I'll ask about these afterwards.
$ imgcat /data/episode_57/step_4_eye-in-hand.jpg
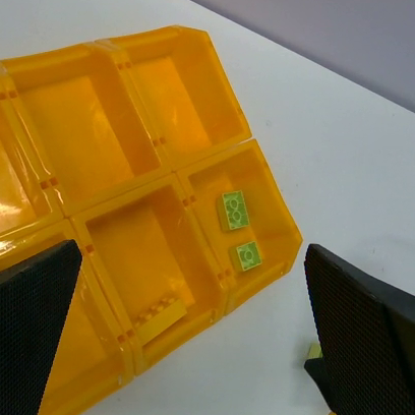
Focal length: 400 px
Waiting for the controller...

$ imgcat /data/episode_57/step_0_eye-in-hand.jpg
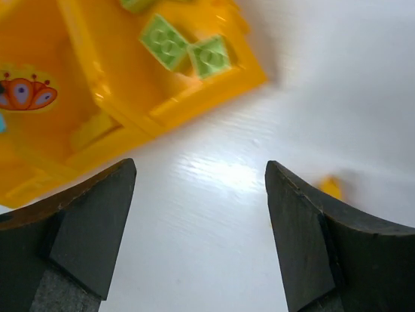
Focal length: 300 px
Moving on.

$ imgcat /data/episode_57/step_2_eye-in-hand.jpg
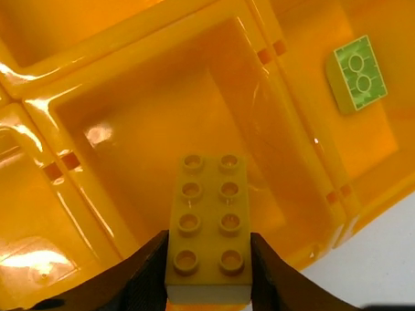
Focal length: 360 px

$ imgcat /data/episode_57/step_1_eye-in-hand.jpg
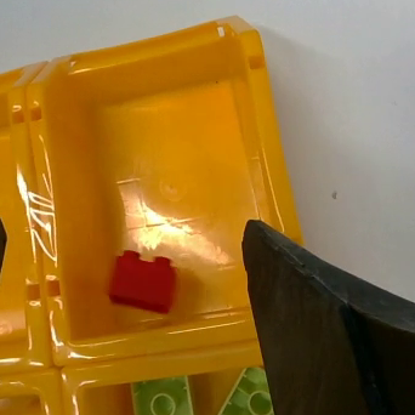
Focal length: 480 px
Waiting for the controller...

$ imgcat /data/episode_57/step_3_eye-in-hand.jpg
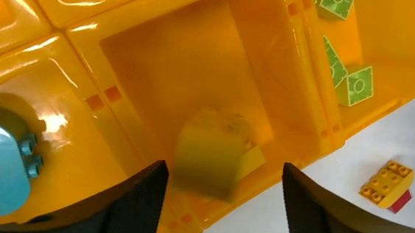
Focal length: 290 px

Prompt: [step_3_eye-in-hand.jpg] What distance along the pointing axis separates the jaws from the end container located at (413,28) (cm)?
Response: 13.3

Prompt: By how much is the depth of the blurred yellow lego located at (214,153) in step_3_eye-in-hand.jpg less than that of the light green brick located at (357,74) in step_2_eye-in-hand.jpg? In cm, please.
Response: 9.8

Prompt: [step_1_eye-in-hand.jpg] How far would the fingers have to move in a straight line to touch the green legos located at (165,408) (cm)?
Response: 14.4

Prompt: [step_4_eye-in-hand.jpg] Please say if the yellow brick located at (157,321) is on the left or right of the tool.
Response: left

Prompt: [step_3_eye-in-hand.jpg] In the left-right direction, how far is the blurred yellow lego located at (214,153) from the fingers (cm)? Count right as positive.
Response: -0.6

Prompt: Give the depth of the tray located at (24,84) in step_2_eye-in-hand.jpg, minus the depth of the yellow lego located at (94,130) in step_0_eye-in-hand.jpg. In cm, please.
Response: -14.6

